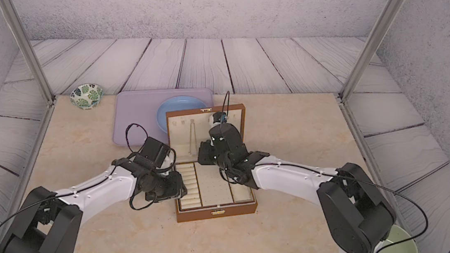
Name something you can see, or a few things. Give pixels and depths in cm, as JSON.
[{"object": "green leaf pattern bowl", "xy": [88, 95], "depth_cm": 121.9}]
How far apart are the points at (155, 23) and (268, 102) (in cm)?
53.0
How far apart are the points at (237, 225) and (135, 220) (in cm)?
29.3
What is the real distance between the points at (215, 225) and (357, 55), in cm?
79.1
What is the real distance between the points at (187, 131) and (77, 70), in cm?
53.0
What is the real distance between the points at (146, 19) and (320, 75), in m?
0.691
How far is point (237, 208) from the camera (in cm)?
88.3
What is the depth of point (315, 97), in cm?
124.4
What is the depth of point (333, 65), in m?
1.166
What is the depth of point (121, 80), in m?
1.220
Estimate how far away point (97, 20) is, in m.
1.028
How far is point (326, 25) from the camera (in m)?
1.040
